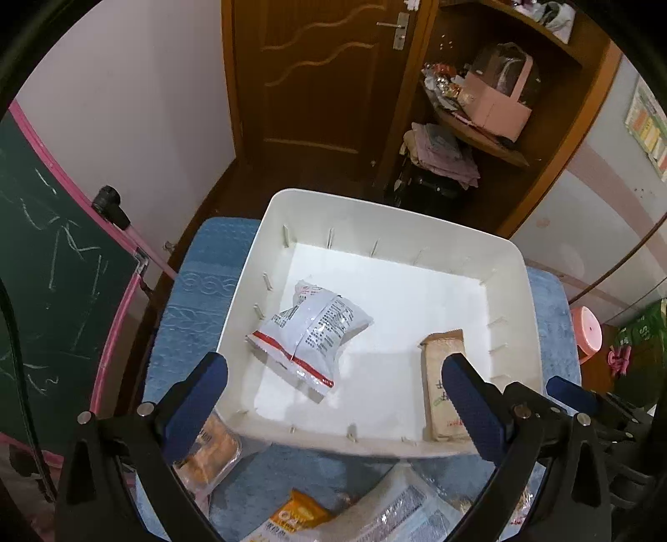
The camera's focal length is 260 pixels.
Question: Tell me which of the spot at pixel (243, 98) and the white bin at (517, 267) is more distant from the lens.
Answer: My answer is the spot at pixel (243, 98).

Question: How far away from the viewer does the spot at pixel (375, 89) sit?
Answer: The depth is 93.4 centimeters.

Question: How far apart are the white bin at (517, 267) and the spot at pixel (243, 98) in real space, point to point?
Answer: ~140.8 centimeters

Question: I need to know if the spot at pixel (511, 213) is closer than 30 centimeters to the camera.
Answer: No

